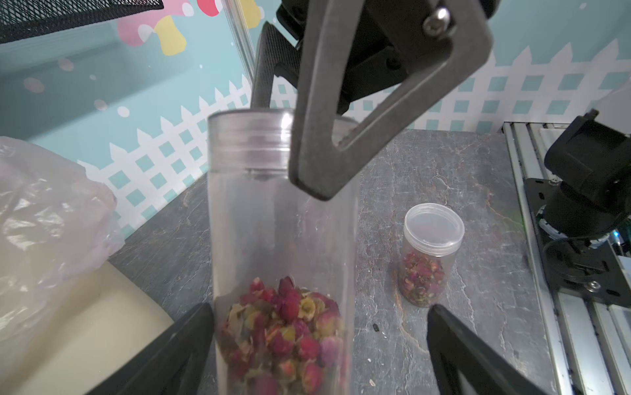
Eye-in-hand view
Horizontally, the jar at (432, 225) is offset from the gripper to the right.
The forward distance from the fingertips along the approach axis to the jar at (432, 225) is 12.4cm.
